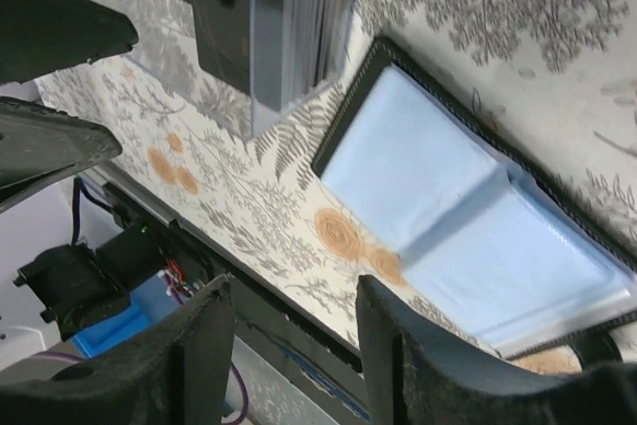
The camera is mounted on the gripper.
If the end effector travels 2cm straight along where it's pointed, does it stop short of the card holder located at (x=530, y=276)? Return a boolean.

True

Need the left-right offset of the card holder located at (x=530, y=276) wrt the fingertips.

That's 103mm to the right.

